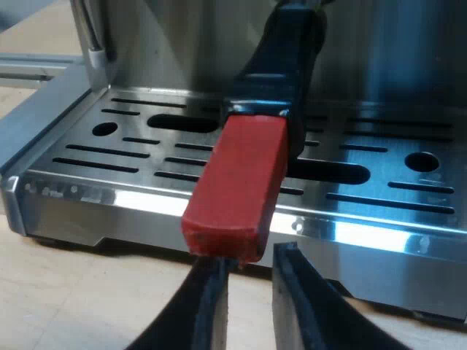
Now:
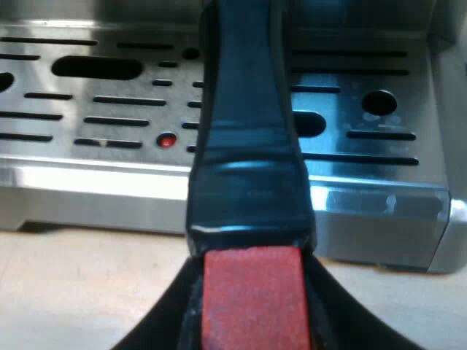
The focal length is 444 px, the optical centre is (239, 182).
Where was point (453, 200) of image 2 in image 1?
out of view
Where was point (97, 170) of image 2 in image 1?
[168, 195]
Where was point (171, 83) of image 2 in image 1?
hidden
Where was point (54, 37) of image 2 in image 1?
[153, 101]
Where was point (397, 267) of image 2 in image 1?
[434, 316]
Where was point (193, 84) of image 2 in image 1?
hidden
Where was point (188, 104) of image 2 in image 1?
hidden
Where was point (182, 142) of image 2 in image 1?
hidden
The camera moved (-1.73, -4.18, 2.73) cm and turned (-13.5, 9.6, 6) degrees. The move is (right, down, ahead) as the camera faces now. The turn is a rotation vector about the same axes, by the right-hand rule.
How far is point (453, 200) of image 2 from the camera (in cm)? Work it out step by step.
In image 1: out of view, so can't triangulate
Depth ≈ 20.7 cm
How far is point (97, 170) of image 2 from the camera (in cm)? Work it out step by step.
In image 1: (168, 195)
Lens distortion: small
With the camera's turn undone = (168, 195) rotated by (13.5, -9.6, -6) degrees = (83, 99)
Disparity in y = 99 − 170 = -71 px
Pixels from centre = 99 − 182 = -83 px
Depth = (focal length × move down − pixels from centre × move ahead) ÷ disparity = (444 × (-4.18) − (-83) × 2.73) ÷ (-71) = (-1855.92 − (-226.59)) ÷ (-71) = -1629.33 ÷ (-71) = 22.9 cm
